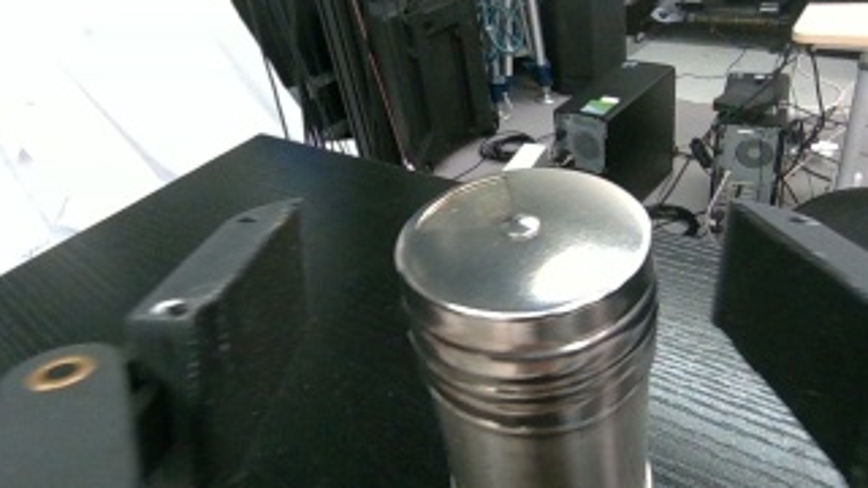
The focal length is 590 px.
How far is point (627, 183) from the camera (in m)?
1.70
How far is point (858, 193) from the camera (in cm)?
94.4
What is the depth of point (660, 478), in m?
0.14
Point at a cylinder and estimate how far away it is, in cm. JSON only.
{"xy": [524, 264], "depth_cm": 8.9}
